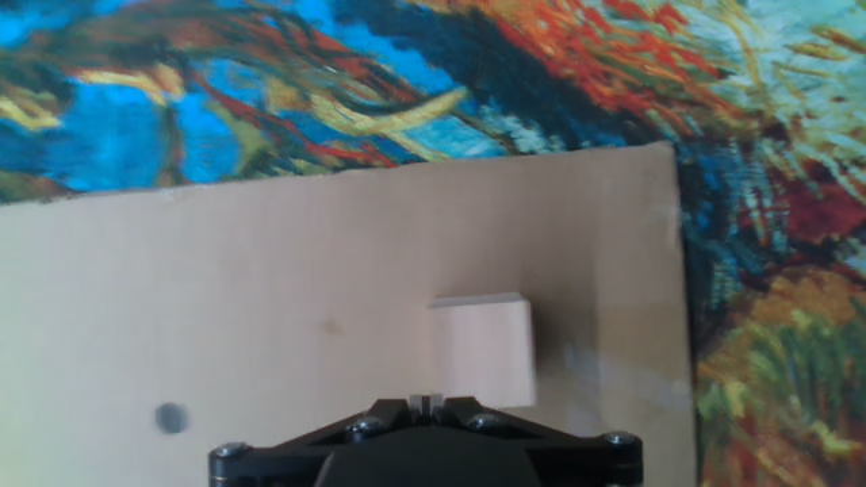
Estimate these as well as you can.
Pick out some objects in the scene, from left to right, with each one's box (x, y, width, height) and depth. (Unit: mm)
brown cardboard sheet: [0, 145, 694, 342], 408 mm
wooden block: [429, 294, 107, 115], 348 mm

